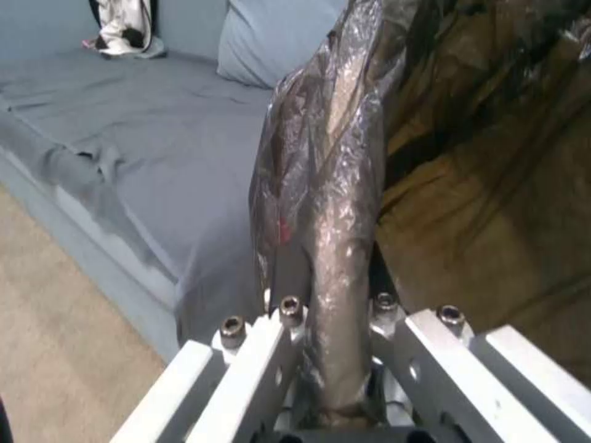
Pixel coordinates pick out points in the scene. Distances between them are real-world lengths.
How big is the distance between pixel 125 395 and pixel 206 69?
32.31 inches

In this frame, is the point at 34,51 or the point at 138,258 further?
the point at 34,51

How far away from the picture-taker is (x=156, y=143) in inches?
22.75

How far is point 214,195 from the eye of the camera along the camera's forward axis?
0.455 m

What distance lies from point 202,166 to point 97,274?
36.7cm

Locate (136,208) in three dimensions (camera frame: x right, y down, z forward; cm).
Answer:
(-22.9, -1.8, 43.9)

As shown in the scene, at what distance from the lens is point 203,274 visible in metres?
0.373

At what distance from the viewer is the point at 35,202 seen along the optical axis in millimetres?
812

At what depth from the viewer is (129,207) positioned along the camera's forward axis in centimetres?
44.7

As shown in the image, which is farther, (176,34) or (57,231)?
(176,34)

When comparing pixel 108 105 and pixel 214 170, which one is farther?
pixel 108 105

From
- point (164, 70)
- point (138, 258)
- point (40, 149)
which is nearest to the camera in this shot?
point (138, 258)

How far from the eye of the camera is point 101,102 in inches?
28.97

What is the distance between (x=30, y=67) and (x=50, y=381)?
0.807m

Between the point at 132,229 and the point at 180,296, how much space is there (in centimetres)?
14.3

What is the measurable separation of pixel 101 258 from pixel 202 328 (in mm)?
367

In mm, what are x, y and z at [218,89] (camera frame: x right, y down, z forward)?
(-218, -298, 879)

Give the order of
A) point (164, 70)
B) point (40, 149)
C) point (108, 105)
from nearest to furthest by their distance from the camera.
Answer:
point (40, 149)
point (108, 105)
point (164, 70)

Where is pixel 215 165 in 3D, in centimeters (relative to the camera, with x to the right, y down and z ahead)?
(-13.5, -7.9, 52.5)

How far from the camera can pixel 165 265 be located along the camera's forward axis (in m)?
0.408

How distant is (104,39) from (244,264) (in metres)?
1.184

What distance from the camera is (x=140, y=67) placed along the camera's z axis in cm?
102.6

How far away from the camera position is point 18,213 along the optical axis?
921 millimetres
